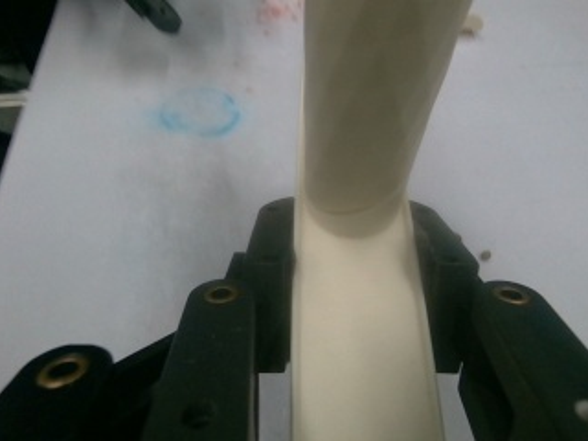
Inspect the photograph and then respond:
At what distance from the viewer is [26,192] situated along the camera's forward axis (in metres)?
0.212

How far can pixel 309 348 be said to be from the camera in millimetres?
77

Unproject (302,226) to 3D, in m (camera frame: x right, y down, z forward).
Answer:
(0.002, 0.002, 0.095)

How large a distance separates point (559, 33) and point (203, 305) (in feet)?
1.271

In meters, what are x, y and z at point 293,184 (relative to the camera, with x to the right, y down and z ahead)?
(0.000, -0.020, 0.219)

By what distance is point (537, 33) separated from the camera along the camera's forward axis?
0.321m

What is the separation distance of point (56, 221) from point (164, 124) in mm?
82

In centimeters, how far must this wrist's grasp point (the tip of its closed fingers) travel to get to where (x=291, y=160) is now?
12.5

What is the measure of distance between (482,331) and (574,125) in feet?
0.850

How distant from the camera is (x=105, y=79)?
26.6 cm

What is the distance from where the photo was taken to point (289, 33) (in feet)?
0.999

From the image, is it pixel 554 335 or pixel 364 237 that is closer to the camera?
pixel 554 335

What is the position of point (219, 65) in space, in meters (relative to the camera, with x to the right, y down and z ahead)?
(-0.051, -0.108, 0.279)

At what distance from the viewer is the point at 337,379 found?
7.2 centimetres

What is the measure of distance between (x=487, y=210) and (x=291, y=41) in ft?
0.619

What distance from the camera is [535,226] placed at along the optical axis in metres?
0.208

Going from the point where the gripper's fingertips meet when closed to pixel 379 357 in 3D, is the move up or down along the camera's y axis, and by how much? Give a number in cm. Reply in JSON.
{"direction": "down", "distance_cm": 1.9}

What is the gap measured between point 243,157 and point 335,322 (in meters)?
0.165

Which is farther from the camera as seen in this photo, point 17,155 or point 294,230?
point 17,155

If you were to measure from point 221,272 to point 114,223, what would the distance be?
0.061 meters

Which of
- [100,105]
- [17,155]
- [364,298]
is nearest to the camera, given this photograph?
[364,298]

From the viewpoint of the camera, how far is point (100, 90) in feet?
0.852

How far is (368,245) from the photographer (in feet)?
0.298

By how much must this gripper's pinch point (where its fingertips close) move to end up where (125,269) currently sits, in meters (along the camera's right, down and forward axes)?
(-0.091, 0.016, 0.075)

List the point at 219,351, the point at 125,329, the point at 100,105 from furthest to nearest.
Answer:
the point at 100,105, the point at 125,329, the point at 219,351

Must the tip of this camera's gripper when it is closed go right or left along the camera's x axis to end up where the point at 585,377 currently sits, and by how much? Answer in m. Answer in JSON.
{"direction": "right", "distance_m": 0.025}
